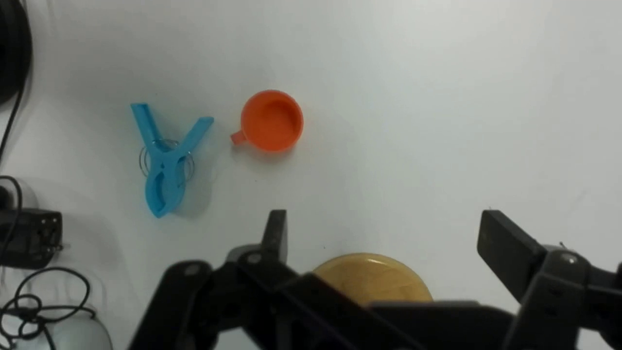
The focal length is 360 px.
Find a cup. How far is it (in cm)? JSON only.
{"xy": [272, 123], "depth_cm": 35.2}
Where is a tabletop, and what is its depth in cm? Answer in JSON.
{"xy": [412, 136], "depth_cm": 35.9}
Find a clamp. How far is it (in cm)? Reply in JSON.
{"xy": [165, 164], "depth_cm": 36.5}
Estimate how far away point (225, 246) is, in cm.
40.6
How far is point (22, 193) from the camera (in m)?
0.41
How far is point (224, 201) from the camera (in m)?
0.39
